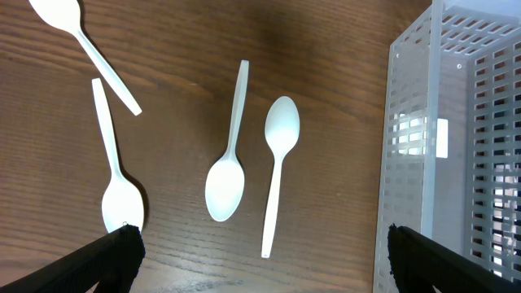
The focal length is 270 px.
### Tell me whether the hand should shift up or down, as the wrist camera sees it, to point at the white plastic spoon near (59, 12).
up

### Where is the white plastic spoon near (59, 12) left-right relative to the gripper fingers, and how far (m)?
0.206 left

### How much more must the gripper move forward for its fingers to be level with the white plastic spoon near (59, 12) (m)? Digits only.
0.226

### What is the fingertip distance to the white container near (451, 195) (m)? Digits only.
0.300

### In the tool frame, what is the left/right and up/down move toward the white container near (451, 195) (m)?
0.217 right and 0.110 down

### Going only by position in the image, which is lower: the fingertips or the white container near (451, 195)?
the fingertips

